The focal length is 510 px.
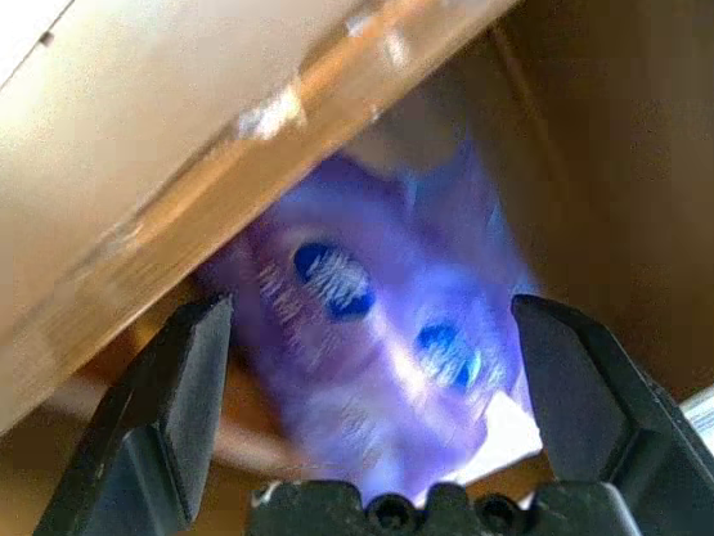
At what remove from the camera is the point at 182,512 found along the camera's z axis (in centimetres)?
7.7

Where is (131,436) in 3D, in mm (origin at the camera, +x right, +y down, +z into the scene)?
(-31, 24, 68)

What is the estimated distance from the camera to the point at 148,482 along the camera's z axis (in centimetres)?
7.2

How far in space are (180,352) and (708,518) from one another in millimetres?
79

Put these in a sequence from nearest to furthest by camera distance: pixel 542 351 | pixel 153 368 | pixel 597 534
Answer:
pixel 597 534 → pixel 153 368 → pixel 542 351

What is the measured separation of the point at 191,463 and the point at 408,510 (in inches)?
1.45

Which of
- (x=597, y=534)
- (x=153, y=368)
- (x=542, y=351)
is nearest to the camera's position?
(x=597, y=534)

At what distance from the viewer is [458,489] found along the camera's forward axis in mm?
63

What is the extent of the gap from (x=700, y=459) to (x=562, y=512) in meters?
0.02

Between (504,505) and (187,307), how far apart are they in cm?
6.6

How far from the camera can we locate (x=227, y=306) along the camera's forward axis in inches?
3.93

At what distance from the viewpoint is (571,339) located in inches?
3.58

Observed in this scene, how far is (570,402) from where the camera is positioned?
89mm

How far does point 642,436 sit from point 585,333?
2.3cm

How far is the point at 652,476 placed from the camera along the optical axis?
0.237 feet

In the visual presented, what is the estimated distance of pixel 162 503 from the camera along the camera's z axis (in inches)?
2.94

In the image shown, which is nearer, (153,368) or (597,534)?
(597,534)

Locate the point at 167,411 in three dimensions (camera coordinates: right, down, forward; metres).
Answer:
(-0.027, 0.021, 0.071)

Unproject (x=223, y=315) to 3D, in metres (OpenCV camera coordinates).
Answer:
(-0.027, 0.010, 0.099)

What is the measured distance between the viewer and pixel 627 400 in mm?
76
